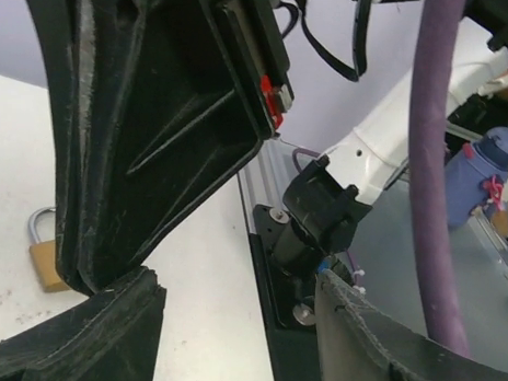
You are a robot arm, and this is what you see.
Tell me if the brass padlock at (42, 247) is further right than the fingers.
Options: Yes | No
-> No
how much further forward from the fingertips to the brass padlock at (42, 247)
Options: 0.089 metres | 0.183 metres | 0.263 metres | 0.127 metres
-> 0.183 metres
